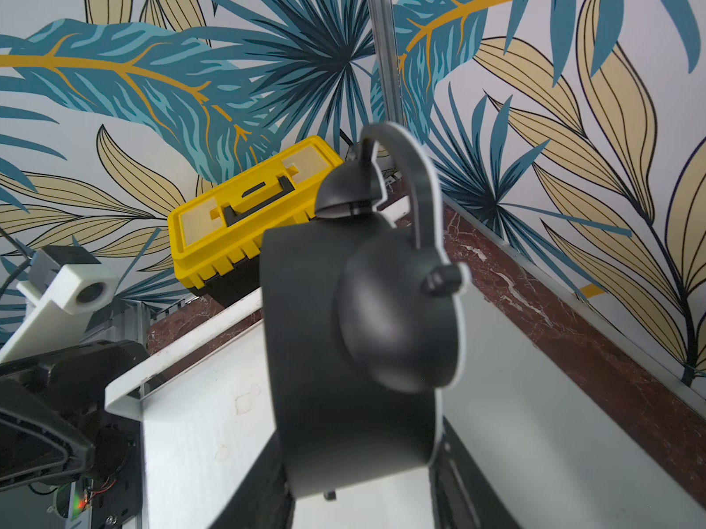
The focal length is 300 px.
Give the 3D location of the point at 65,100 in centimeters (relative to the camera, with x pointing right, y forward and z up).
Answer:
(-42.8, 45.1, 22.8)

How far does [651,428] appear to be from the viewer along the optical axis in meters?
0.370

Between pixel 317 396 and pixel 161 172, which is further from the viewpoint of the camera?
pixel 161 172

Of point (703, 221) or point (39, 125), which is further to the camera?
point (39, 125)

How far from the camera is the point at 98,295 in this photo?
24.7 centimetres

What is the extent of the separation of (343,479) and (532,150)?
502mm

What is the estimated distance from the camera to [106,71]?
45.3 cm

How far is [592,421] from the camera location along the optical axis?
0.123 meters

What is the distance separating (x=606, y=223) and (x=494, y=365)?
383 millimetres

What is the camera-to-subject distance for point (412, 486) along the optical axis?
126 mm

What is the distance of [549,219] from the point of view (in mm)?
473

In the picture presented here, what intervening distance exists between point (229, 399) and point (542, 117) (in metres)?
0.479

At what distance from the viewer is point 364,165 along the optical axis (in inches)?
3.54

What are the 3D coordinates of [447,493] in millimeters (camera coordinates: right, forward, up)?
(24, 75, -54)

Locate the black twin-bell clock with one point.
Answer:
(347,356)

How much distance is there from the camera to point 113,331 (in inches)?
26.98

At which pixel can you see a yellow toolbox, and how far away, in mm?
(247,220), 511 mm

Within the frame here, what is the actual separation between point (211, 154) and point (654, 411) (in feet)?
2.630

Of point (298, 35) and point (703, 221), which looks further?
point (298, 35)
